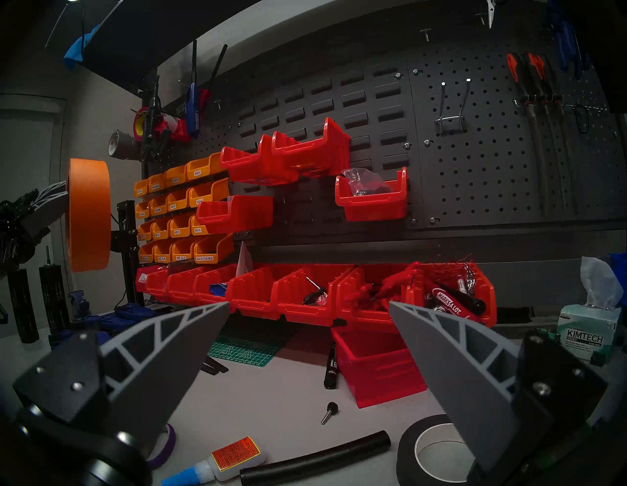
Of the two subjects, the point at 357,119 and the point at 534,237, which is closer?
the point at 534,237

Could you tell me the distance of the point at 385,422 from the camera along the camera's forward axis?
262 millimetres

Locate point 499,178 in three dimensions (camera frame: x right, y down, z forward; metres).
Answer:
(0.346, -0.113, 0.388)

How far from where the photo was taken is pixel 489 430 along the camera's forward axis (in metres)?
0.048

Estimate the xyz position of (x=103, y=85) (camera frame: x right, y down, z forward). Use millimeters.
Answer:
(-1384, -1044, 1253)

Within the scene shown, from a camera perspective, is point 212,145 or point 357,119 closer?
point 357,119

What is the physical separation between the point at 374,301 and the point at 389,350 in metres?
0.109

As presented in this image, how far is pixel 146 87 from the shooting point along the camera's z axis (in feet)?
2.728

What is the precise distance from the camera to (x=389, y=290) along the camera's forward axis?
0.355 m

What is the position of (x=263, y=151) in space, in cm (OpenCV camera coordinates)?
(-8.2, -16.0, 42.0)

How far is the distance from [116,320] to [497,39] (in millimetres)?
1106

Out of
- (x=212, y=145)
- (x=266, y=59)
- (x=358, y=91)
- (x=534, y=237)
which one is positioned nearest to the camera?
(x=534, y=237)

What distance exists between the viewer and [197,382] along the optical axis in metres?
0.367

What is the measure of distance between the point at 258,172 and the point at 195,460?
17.35 inches

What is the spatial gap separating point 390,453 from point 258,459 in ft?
0.451

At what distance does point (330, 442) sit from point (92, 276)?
1.982 metres

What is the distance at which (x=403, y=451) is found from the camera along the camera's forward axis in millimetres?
191

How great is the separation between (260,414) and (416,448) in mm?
200

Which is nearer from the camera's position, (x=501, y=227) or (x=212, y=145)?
(x=501, y=227)

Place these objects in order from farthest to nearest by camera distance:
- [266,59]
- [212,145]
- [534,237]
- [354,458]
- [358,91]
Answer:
[212,145]
[266,59]
[358,91]
[534,237]
[354,458]

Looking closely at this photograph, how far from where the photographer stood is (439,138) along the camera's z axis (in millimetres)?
429

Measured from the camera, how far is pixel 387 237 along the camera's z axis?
0.490m

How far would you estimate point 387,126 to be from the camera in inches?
18.49
